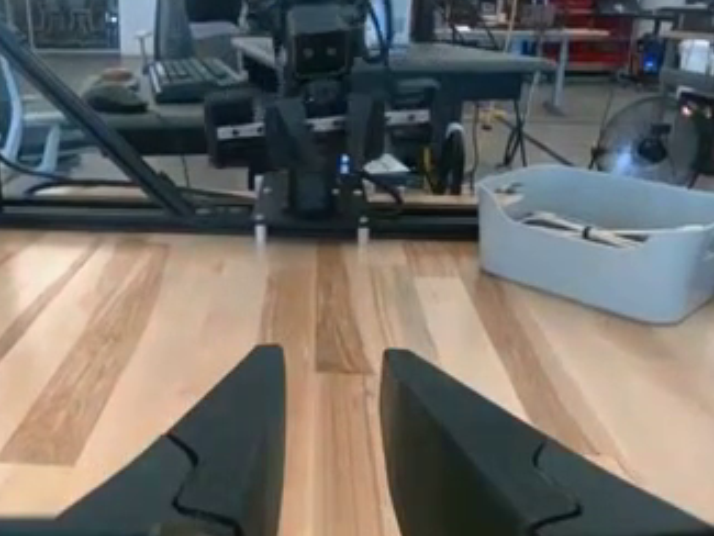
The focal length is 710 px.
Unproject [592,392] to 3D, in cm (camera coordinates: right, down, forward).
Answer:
(15.3, 8.2, 49.8)

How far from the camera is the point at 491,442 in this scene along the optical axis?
0.077 meters

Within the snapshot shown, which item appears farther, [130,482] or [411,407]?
[411,407]

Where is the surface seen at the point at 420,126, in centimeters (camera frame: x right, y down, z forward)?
(5.0, -11.6, 59.7)

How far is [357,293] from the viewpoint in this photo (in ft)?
2.074

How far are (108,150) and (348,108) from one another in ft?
0.969

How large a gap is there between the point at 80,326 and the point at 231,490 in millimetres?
516

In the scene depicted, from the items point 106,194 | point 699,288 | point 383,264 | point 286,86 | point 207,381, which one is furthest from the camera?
point 106,194

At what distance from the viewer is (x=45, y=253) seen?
67.6cm

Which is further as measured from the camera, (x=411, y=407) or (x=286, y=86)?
(x=286, y=86)

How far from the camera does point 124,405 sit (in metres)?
0.439

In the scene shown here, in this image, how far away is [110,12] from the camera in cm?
457.9

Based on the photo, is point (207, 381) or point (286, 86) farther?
point (286, 86)

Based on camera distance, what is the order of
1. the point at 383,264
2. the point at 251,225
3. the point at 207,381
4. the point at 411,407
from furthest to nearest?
the point at 251,225, the point at 383,264, the point at 207,381, the point at 411,407

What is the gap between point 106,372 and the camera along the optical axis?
0.476 m

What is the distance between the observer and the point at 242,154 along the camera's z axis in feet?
1.919

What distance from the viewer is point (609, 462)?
1.393ft

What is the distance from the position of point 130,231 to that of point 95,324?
229 millimetres

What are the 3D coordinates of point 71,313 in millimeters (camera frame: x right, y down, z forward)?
(-231, 37, 557)

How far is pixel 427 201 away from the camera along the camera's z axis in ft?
2.834

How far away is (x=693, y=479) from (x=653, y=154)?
164.33 inches

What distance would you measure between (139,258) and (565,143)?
14.000 feet
